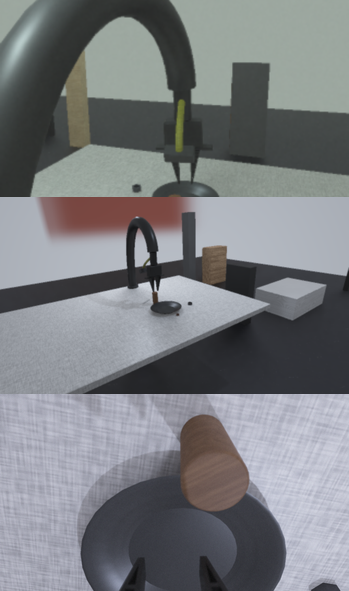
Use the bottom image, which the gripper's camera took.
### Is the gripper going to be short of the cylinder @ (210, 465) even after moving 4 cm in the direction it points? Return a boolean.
False

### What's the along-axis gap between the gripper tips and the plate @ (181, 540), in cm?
Around 9.8 cm

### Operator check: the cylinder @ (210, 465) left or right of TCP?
Right

